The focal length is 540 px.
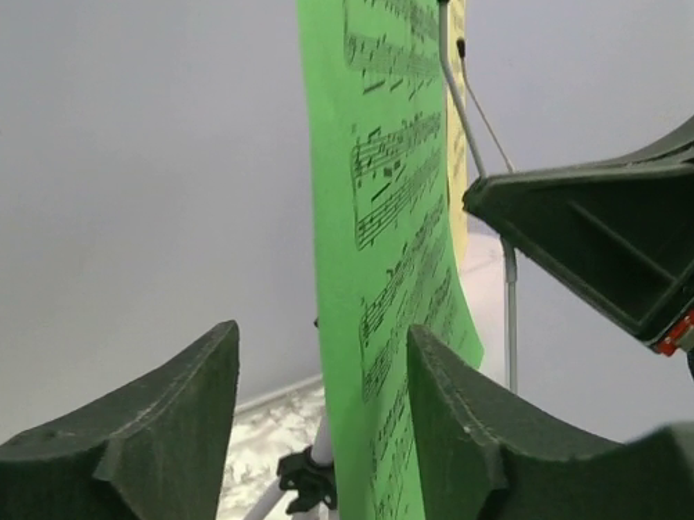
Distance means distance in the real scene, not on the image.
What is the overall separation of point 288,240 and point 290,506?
45.8 centimetres

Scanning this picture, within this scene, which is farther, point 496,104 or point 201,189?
point 496,104

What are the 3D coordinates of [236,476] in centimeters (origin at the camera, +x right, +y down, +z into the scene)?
(-16.1, 31.4, 78.3)

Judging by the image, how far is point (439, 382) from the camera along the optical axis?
3.95 inches

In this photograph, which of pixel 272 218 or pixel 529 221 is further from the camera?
pixel 272 218

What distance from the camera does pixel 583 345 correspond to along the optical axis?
0.74m

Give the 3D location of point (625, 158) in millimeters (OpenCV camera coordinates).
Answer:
(113, -41, 219)

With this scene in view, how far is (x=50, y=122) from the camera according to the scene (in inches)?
20.45

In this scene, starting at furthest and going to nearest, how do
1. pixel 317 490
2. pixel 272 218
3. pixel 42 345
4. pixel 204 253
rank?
1. pixel 272 218
2. pixel 204 253
3. pixel 42 345
4. pixel 317 490

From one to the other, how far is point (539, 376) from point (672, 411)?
176 millimetres

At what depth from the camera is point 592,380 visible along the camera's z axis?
740mm

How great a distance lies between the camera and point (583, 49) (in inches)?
26.03

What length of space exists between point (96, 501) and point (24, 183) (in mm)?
555

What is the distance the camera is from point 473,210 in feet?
0.66

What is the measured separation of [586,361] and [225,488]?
534 millimetres

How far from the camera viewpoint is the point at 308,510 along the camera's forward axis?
451 mm

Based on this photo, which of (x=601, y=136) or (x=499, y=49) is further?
(x=499, y=49)

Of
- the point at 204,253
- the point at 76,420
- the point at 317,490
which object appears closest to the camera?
the point at 76,420

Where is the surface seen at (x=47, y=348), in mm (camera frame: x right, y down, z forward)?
(-349, 103, 626)

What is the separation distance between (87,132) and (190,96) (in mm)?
119

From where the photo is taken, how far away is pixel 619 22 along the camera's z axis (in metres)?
0.63

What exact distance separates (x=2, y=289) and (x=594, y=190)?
577 millimetres

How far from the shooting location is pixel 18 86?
488 mm
